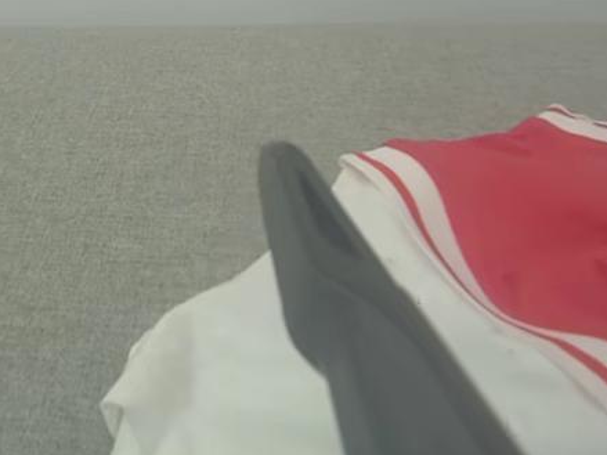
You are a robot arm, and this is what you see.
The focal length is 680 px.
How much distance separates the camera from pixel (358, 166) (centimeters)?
about 23.8 cm
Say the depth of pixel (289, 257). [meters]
about 0.091 m
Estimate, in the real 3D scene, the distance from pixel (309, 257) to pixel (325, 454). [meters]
about 0.115 m
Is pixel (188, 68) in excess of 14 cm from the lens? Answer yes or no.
yes
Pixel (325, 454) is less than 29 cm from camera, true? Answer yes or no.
yes
